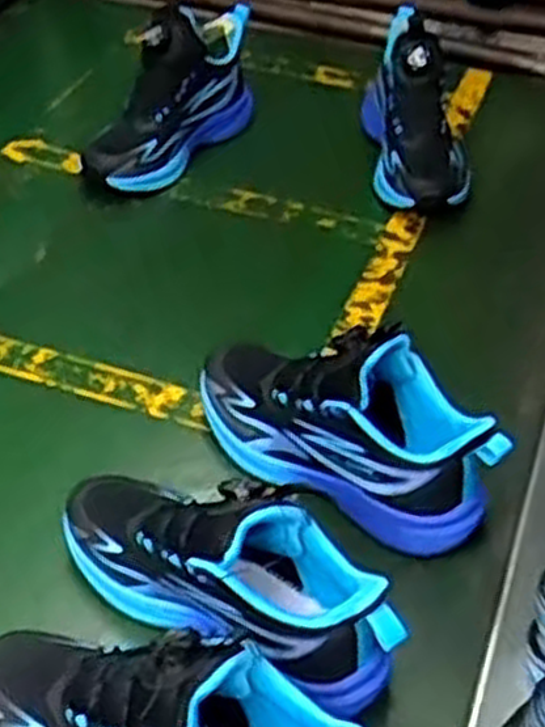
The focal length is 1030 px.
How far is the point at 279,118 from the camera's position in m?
1.248

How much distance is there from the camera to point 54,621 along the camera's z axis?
0.666 m

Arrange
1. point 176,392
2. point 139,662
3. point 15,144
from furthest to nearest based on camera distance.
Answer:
point 15,144, point 176,392, point 139,662

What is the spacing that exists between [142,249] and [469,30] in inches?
24.26

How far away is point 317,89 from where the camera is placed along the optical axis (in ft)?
3.988

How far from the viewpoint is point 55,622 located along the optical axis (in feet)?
2.183

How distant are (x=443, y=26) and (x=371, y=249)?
520mm

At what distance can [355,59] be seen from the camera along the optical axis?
1193 millimetres

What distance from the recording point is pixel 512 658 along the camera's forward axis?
632mm

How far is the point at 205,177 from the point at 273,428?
388 millimetres

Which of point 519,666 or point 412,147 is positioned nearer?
point 519,666

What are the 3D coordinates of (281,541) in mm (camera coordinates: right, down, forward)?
(5, 109, 623)

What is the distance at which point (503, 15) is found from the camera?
1.298 meters

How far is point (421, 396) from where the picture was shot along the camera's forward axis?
0.716m

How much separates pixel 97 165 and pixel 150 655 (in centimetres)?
58.7

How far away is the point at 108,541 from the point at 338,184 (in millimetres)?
667

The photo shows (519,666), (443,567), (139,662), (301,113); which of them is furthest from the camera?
(301,113)

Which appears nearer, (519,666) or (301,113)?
(519,666)

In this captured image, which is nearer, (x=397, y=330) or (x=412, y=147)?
(x=397, y=330)

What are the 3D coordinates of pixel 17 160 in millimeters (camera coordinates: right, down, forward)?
(-263, -208, 1065)

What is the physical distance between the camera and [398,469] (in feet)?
2.238

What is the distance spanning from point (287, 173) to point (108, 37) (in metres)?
0.360

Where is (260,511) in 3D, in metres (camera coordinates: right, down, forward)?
(-0.007, 0.084, 0.576)
